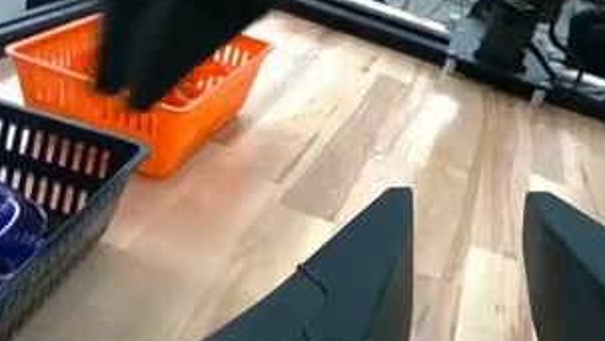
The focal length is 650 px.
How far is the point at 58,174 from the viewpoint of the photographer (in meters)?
0.360

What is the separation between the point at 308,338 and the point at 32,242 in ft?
0.914

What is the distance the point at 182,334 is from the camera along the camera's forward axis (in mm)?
313

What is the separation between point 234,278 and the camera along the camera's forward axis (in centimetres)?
35.4

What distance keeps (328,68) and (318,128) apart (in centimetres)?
13.5

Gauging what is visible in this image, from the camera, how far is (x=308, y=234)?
1.312 feet

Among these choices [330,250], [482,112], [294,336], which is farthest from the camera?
[482,112]

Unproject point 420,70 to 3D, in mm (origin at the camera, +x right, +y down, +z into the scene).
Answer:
(131, -110, 701)

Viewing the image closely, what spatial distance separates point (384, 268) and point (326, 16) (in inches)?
28.46

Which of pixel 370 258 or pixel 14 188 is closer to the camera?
pixel 370 258

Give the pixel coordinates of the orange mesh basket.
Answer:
(208, 94)

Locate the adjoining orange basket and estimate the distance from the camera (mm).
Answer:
[60, 76], 397 mm

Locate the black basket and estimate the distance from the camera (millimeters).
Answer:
[20, 126], 358 millimeters

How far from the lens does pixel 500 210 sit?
0.470 m

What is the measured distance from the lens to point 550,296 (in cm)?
8.9

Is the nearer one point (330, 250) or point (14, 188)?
point (330, 250)

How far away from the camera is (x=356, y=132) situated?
53.7 cm

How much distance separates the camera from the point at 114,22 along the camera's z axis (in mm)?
288

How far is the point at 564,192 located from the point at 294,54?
29.9 centimetres

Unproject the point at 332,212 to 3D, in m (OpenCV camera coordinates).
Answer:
(0.021, 0.026, 0.425)
